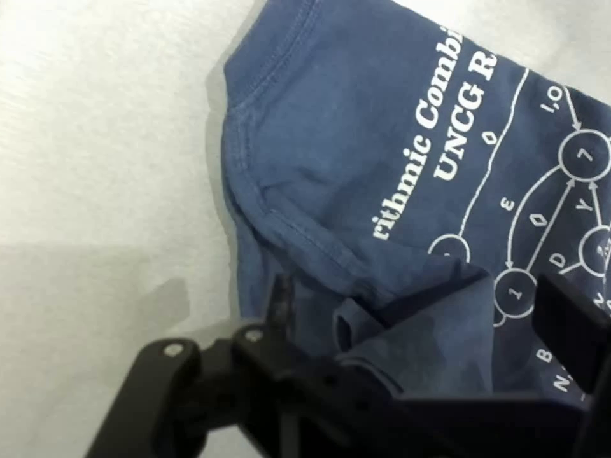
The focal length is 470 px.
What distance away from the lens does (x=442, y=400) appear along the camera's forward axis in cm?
9.6

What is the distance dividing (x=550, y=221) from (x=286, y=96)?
159 millimetres

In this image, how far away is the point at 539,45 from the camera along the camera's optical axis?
0.841 ft

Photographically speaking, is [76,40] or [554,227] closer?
[76,40]

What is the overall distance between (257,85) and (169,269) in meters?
0.10

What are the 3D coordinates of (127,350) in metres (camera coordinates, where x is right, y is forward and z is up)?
(-0.094, 0.251, -0.064)

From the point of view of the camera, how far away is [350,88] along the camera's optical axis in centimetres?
22.5

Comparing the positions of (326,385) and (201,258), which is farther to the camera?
(201,258)

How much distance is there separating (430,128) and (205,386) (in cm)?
17.4

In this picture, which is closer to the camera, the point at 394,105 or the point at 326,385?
the point at 326,385

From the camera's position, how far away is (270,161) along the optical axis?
0.750ft

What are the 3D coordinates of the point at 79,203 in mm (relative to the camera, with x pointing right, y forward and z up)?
(-110, 232, 12)

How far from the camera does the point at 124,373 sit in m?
0.25

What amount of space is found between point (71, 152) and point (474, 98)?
0.661ft

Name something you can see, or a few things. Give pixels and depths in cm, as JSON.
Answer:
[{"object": "navy T-shirt", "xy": [353, 140], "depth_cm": 23.2}]

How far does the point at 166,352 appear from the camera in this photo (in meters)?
0.11

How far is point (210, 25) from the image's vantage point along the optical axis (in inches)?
8.92

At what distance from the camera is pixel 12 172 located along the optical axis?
8.83 inches
